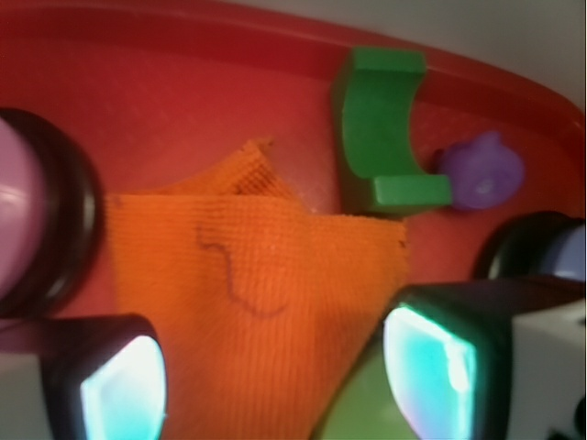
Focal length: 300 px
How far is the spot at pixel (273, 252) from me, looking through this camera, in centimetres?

7.5

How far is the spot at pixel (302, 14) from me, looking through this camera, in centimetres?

12.3

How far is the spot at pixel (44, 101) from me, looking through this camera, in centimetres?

11.7

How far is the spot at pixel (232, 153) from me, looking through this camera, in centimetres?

12.6

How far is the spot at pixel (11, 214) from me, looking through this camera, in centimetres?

8.1

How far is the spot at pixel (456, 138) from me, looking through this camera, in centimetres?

14.2

